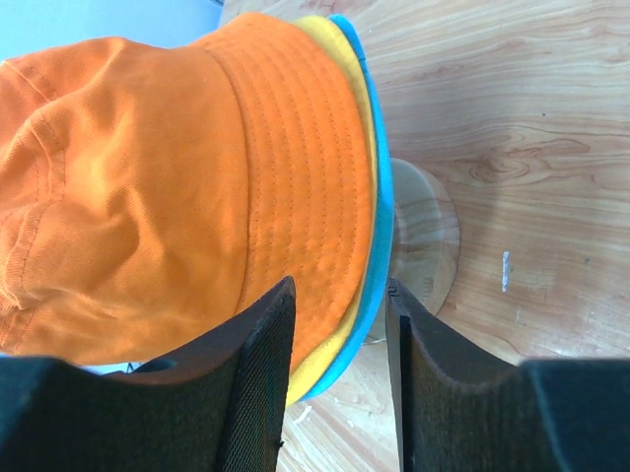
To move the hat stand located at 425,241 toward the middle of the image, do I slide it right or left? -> left
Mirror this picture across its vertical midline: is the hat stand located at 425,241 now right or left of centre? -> left
